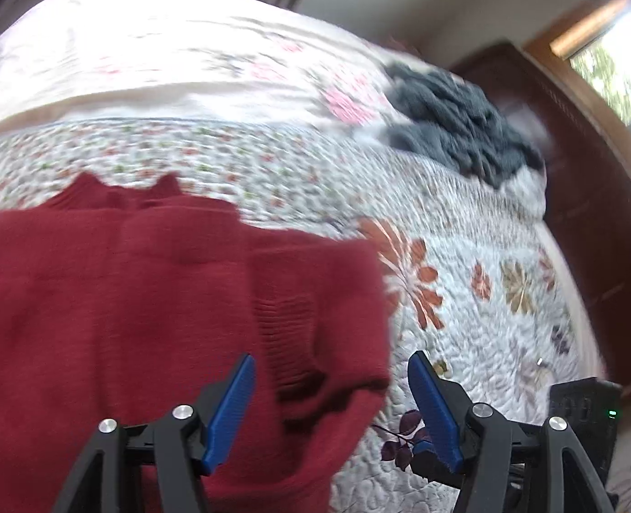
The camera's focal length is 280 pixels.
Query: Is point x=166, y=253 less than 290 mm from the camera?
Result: Yes
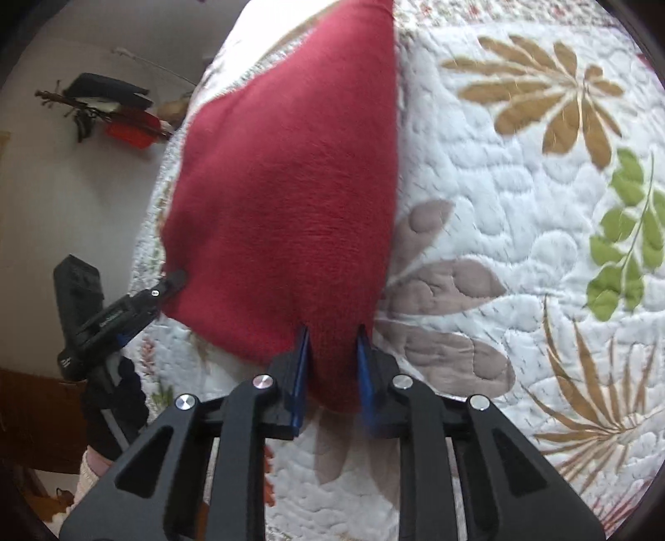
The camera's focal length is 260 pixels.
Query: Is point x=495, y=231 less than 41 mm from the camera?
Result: No
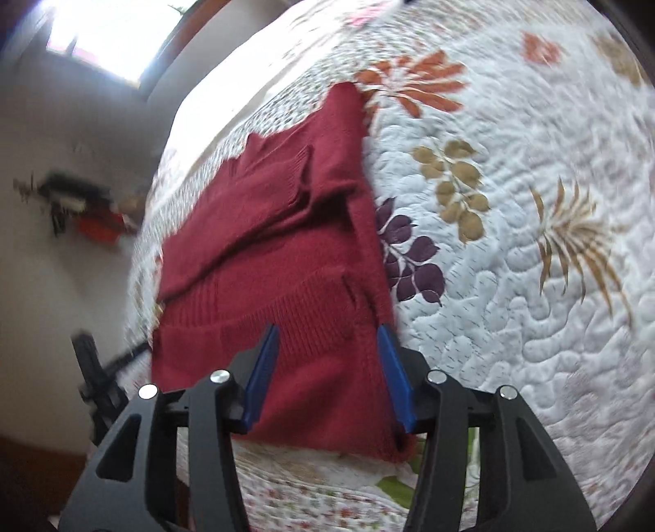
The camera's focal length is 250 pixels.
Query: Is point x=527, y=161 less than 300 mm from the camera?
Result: Yes
